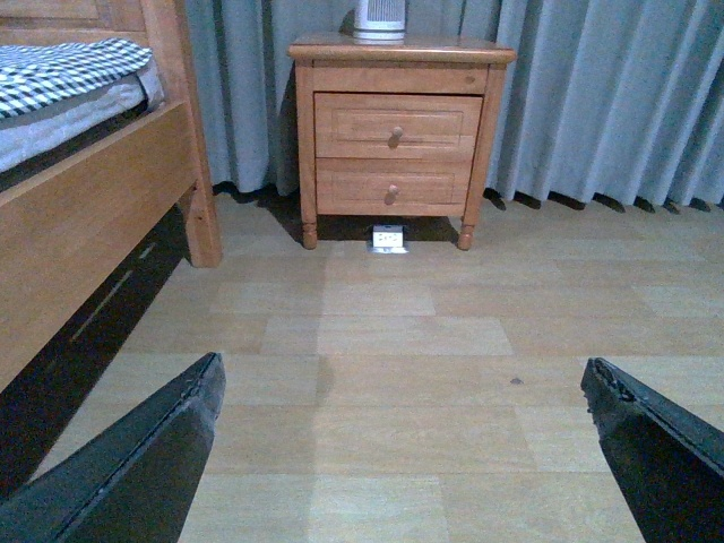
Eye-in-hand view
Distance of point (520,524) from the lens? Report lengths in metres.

0.585 m

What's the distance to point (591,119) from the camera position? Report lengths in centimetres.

129.9 cm

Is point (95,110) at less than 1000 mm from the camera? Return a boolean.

true

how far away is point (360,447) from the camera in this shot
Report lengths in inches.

26.9 in

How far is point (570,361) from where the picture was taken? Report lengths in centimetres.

86.6 cm

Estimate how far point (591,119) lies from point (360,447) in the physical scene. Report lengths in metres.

1.157 m

